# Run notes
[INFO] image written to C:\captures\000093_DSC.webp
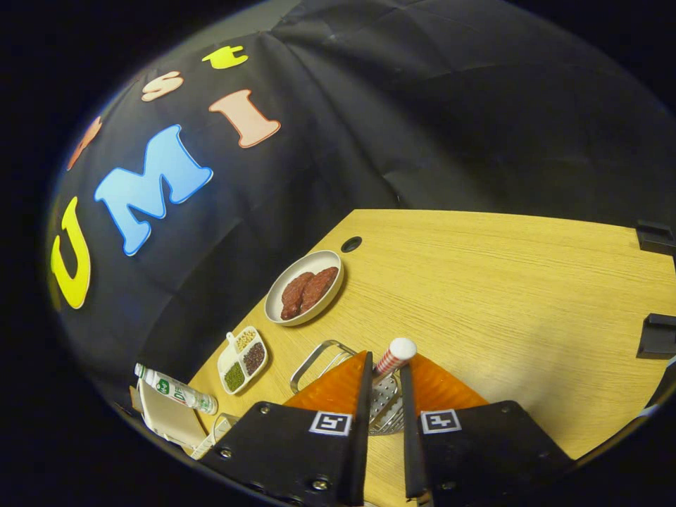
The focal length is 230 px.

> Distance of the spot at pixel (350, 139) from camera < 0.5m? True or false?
false
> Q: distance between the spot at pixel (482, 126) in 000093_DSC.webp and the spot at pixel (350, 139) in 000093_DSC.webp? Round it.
0.50m
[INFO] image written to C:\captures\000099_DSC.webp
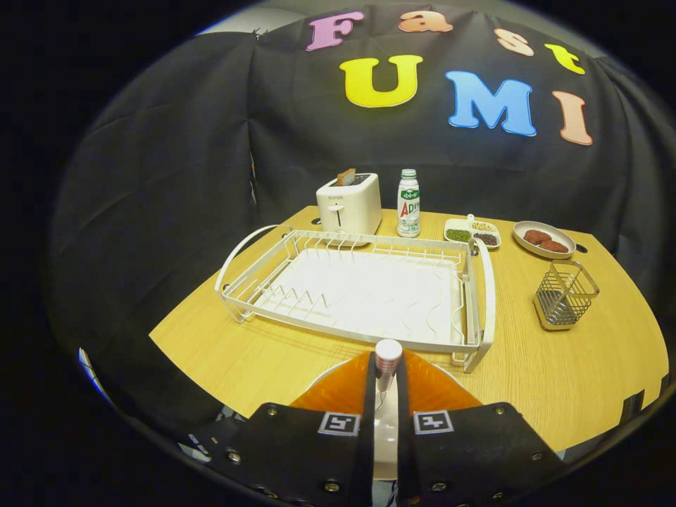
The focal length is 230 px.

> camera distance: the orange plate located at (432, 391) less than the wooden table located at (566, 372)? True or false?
true
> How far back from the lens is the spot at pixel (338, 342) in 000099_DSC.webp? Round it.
0.31m
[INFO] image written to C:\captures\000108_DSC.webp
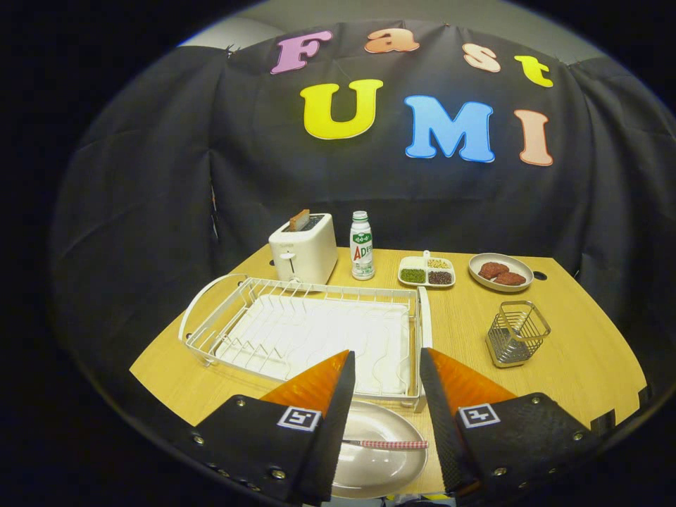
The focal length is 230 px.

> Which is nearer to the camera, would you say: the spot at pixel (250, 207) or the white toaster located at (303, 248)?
the white toaster located at (303, 248)
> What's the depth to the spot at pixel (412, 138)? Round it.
0.71m
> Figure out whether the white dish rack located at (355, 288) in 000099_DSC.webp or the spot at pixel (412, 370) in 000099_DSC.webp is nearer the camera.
the spot at pixel (412, 370) in 000099_DSC.webp
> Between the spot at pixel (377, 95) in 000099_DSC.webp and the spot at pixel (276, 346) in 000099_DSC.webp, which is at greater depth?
the spot at pixel (377, 95) in 000099_DSC.webp
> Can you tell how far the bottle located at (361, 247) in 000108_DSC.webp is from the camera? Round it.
0.56m
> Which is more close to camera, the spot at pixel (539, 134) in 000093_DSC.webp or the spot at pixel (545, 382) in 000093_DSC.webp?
the spot at pixel (545, 382) in 000093_DSC.webp
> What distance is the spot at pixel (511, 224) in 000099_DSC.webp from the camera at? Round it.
0.58m
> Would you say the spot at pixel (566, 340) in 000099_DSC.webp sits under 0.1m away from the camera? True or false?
false
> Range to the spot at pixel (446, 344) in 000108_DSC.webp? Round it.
0.35m
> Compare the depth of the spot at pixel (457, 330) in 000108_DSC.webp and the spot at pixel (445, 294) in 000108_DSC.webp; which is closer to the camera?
the spot at pixel (457, 330) in 000108_DSC.webp
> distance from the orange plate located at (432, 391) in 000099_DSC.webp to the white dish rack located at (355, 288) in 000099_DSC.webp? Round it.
0.34m
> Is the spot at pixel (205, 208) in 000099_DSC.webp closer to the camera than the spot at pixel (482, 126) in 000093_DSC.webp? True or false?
false
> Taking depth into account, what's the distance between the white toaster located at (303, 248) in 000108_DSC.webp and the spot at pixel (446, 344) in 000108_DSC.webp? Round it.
0.38m
